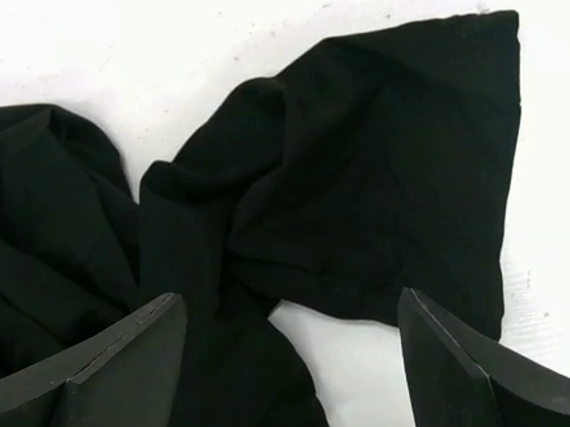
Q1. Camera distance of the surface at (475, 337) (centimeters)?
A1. Around 10.3 centimeters.

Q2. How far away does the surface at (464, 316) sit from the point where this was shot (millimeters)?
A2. Around 304 millimeters.

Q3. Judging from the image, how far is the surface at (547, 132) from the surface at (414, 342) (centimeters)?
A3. Around 23.9 centimeters.

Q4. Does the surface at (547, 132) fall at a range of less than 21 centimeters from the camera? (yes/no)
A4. No.

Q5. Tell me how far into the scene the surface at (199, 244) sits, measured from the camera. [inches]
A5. Around 12.2 inches.

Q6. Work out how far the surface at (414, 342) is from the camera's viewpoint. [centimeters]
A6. Around 12.6 centimeters.

